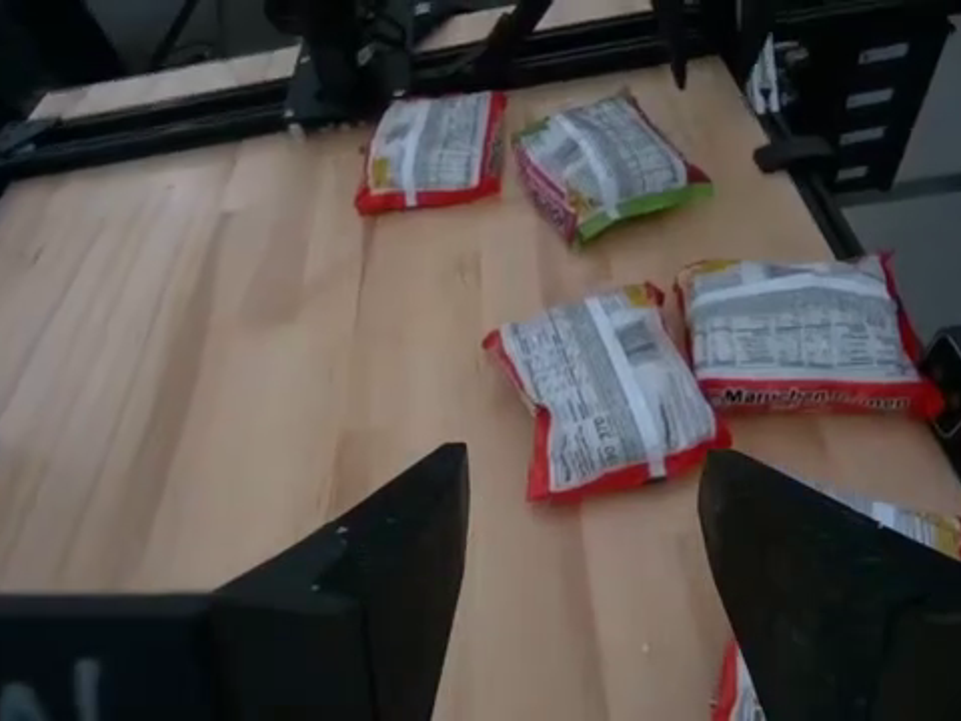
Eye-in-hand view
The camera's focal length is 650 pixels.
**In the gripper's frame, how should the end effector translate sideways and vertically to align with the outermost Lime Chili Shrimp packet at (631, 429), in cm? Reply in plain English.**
Move the gripper 3.9 centimetres to the right and 9.2 centimetres down.

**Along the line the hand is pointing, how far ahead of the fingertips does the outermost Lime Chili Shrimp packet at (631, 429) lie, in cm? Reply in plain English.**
21.3 centimetres along the approach axis.

